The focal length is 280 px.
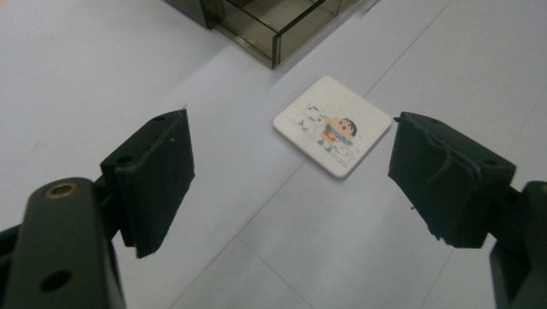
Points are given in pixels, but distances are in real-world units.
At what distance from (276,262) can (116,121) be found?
0.14 metres

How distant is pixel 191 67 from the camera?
210 mm

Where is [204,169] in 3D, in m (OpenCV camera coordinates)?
(-0.042, 0.009, 0.172)

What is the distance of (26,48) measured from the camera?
0.733 ft

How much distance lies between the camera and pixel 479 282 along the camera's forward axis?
0.455 feet

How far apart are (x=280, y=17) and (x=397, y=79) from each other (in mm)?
107

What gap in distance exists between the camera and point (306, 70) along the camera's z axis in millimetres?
206

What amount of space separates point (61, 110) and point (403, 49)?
0.833 ft

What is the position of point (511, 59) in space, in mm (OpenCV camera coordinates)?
(177, -71, 207)

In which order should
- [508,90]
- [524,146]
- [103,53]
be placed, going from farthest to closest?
[103,53]
[508,90]
[524,146]

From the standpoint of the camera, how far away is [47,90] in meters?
0.20

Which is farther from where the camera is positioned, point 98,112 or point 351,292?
point 98,112

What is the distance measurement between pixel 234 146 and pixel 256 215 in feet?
0.16

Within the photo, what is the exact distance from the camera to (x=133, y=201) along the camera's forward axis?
68 mm

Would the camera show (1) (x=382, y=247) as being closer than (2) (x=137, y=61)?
Yes

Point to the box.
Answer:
[270,25]

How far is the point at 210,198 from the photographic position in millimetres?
163

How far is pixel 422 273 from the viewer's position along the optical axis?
142mm
